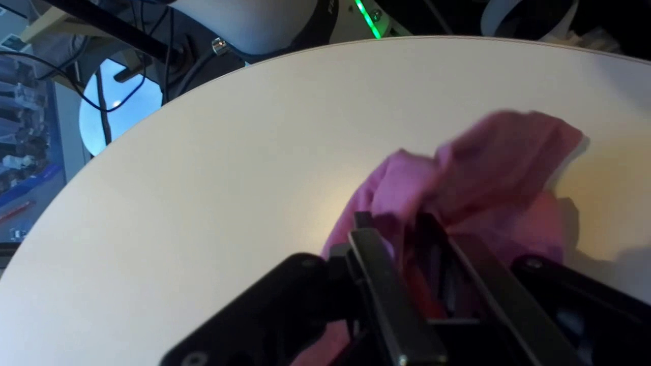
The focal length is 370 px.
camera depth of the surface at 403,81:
25.6 centimetres
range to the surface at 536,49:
22.5 centimetres
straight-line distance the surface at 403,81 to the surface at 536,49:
8.0 centimetres
